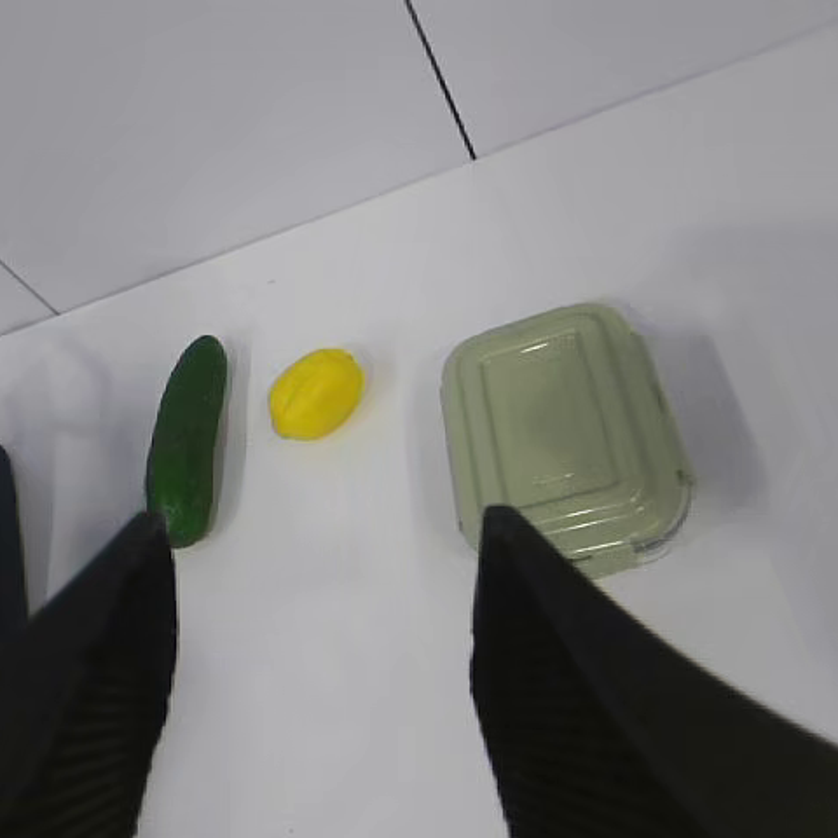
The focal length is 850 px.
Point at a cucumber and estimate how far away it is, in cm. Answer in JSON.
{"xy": [187, 439], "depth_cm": 54.8}
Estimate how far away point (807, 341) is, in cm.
43.2
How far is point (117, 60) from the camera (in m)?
0.575
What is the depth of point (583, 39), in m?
0.553
